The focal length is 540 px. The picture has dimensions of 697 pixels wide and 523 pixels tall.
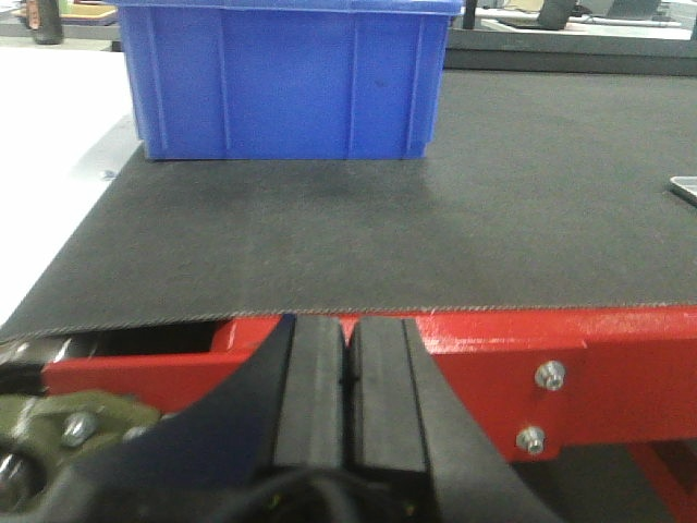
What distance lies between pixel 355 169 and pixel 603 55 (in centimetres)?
75.3

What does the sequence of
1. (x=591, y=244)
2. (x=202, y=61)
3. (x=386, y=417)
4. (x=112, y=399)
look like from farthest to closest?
(x=202, y=61)
(x=591, y=244)
(x=112, y=399)
(x=386, y=417)

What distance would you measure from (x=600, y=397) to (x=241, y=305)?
230 millimetres

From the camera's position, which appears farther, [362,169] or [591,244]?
[362,169]

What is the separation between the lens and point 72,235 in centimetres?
41.3

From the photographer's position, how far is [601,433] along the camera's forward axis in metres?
0.36

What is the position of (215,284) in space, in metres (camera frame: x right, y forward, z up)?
(-0.080, 0.352, -0.031)

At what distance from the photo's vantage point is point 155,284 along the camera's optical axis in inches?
13.90

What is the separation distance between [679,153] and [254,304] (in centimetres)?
59.4

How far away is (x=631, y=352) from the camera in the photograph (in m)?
0.32

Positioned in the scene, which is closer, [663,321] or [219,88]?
[663,321]

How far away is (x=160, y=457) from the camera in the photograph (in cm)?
6.6

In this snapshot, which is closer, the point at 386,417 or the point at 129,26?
the point at 386,417

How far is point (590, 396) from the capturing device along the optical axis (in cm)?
33.5

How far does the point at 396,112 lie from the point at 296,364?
1.660 feet

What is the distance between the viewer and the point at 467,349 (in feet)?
1.00

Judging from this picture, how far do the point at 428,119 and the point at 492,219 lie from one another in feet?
0.55

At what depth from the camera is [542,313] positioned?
1.104 ft

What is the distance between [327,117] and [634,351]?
0.36 metres

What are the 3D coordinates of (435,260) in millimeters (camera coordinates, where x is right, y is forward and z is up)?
(72, 394, -17)

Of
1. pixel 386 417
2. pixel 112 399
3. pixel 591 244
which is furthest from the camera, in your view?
pixel 591 244

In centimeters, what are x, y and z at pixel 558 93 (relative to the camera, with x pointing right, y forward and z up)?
(37.4, 91.4, 24.5)

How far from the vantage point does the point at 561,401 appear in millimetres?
331
